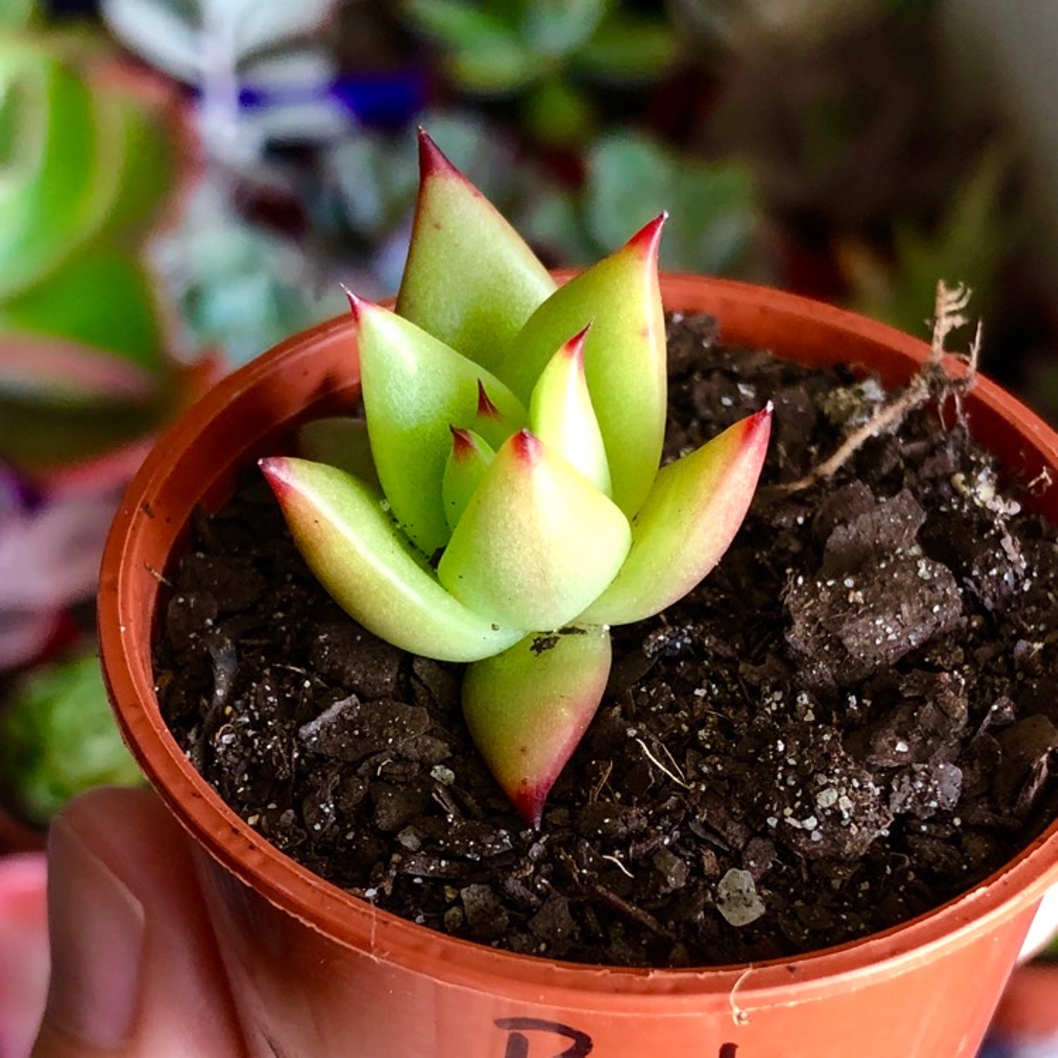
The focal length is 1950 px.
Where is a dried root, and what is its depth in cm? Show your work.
Pixel: (916, 388)
Opposite edges: (789, 493), (978, 323)
Apparent span = √((978 - 789)² + (493 - 323)²) = 254 px
Actual span ≈ 1.9 cm
Distance = focal length × actual span / apparent span = 1950 × 1.9 / 254 = 14.6 cm
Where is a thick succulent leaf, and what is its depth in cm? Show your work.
Pixel: (610, 357)
Opposite edges: (601, 261), (629, 515)
Apparent span = √((629 - 601)² + (515 - 261)²) = 256 px
Actual span ≈ 1.7 cm
Distance = focal length × actual span / apparent span = 1950 × 1.7 / 256 = 12.9 cm
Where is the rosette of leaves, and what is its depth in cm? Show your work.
Pixel: (515, 478)
Opposite edges: (425, 140), (538, 823)
Apparent span = √((538 - 425)² + (823 - 140)²) = 692 px
Actual span ≈ 4.6 cm
Distance = focal length × actual span / apparent span = 1950 × 4.6 / 692 = 13.0 cm
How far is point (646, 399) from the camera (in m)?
0.13
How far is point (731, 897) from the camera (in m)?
0.13
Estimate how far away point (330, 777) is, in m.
0.13
